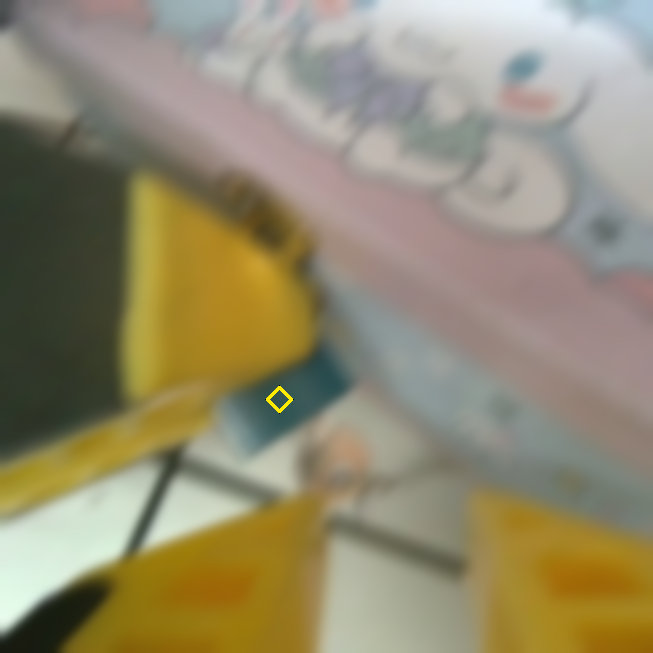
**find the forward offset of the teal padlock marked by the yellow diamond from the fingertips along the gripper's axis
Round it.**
2cm

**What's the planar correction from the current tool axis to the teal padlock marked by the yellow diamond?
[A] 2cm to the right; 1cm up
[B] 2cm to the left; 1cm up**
B

